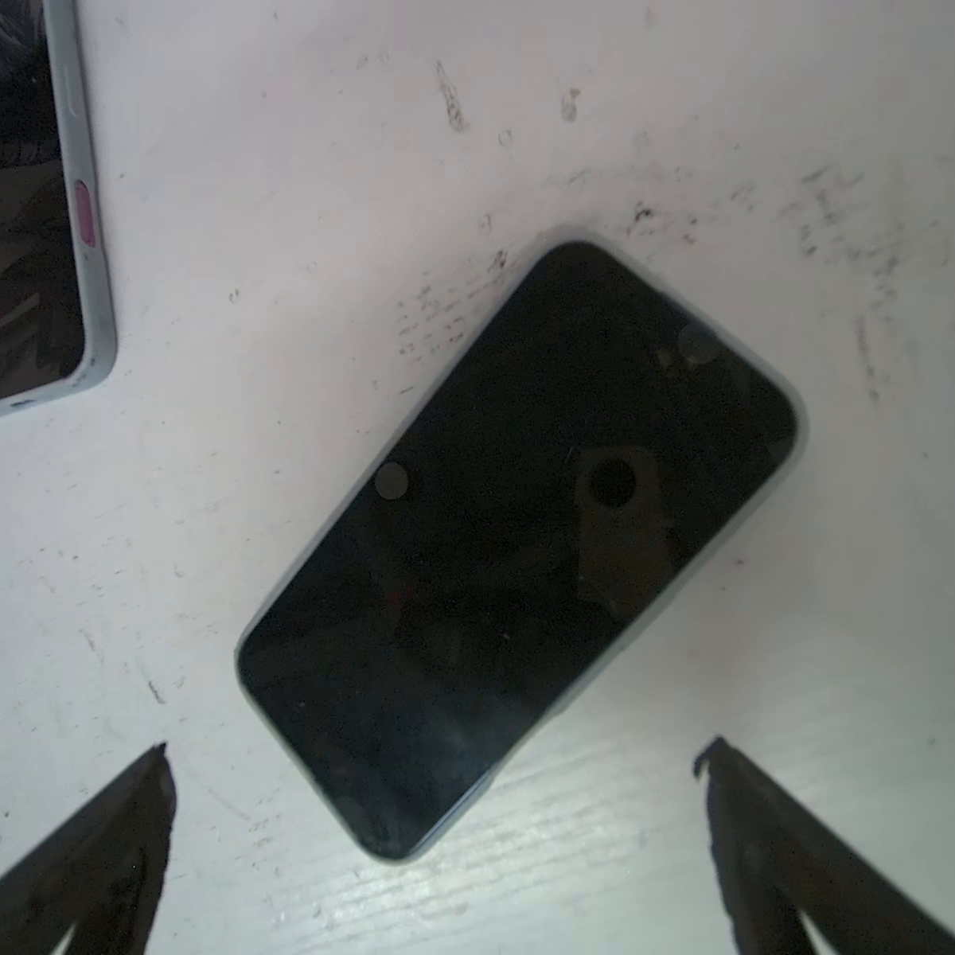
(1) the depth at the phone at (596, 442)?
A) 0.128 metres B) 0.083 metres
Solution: A) 0.128 metres
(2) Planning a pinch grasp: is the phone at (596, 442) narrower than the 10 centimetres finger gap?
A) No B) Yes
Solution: B) Yes
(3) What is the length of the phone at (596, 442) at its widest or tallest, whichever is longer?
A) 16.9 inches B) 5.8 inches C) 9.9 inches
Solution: B) 5.8 inches
